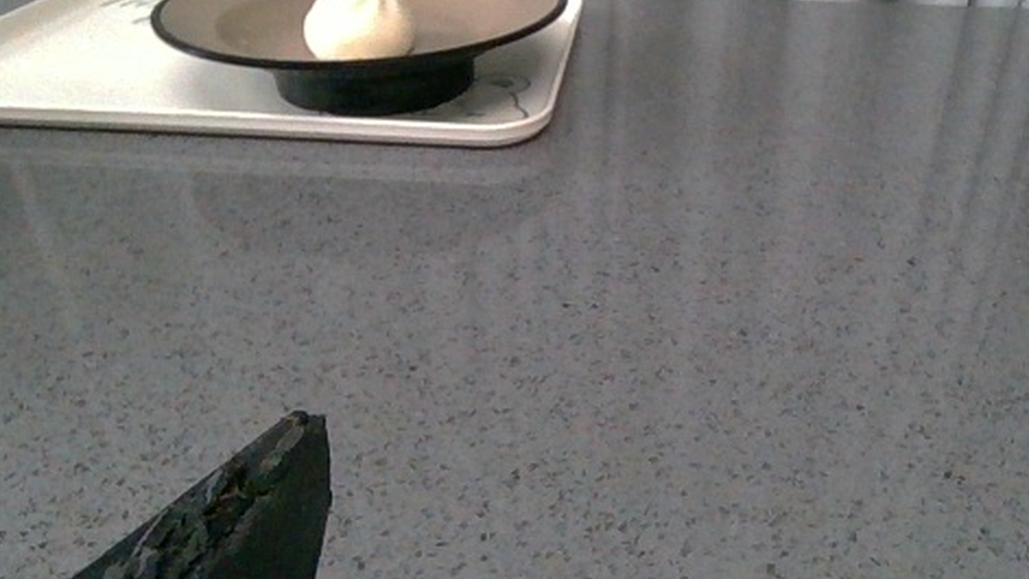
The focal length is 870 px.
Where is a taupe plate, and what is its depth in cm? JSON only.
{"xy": [472, 5], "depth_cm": 55.0}
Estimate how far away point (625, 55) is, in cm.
56.9
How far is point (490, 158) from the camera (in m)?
0.431
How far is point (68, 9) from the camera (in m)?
0.633
